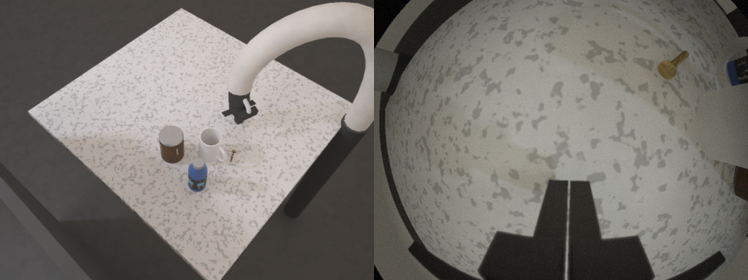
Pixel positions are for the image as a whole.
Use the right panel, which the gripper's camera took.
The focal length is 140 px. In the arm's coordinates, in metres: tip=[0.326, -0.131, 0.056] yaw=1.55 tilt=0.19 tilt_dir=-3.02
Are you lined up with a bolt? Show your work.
Bolt: at (668, 68)
Spot straight below the gripper: (569, 187)
Gap right in the image: about 0.067 m
Gap up in the image: about 0.089 m
Image right, in the arm's axes = (cos(yaw), sin(yaw)) = (cos(1.55), sin(1.55)) = (0.021, 1.000)
Image up, in the arm's axes = (-sin(yaw), cos(yaw)) = (-1.000, 0.021)
Move = gap right * image right + gap up * image up = 0.067 * (0.021, 1.000) + 0.089 * (-1.000, 0.021) = (-0.088, 0.069) m
New position = tip + move = (0.326, -0.131) + (-0.088, 0.069) = (0.238, -0.062) m
Distance to move = sqrt((-0.088)^2 + 0.069^2) = 0.112 m
Lined up (within 0.02 m)? 0.112 >= 0.02, so no
